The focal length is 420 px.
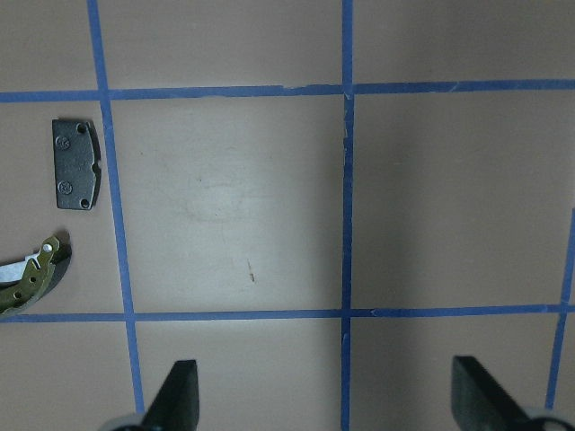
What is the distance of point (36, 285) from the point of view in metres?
0.436

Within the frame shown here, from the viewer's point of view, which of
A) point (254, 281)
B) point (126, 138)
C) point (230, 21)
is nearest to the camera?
point (230, 21)

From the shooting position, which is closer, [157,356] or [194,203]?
[194,203]

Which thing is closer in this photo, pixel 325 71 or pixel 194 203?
pixel 325 71

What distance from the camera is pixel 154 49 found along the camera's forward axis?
400 millimetres

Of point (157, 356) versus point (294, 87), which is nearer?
point (294, 87)

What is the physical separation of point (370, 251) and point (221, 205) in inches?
6.55

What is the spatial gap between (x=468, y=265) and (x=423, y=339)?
99 millimetres

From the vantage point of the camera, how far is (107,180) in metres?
0.430

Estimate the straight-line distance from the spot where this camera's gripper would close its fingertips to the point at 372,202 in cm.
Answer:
29.4

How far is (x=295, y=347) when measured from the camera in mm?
475

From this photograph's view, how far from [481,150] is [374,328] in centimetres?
22.2

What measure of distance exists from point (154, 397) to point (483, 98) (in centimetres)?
48.9

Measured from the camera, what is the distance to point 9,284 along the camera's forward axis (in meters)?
0.447

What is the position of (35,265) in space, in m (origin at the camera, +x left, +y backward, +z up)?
(0.265, -0.434, -0.050)

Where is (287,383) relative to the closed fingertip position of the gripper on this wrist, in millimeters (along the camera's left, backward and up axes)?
(15, -326, -137)

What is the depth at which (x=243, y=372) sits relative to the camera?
48.3cm

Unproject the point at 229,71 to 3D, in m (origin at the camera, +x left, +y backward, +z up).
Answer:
(0.059, -0.405, 0.142)

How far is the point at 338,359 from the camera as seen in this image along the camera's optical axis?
0.479 meters

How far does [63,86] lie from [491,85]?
42.0 centimetres

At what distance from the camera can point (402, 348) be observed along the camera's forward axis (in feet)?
1.559

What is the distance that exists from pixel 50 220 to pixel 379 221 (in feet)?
1.141

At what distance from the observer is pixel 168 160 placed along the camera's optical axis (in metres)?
0.425

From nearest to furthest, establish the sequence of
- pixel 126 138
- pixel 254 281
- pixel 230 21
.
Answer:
1. pixel 230 21
2. pixel 126 138
3. pixel 254 281

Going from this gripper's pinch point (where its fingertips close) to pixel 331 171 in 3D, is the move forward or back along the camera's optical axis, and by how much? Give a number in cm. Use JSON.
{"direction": "forward", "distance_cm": 26.7}

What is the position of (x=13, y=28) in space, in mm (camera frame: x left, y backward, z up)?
(265, -396, 181)

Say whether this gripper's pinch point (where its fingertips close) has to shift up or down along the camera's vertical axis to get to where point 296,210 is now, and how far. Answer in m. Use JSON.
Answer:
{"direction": "up", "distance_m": 0.064}
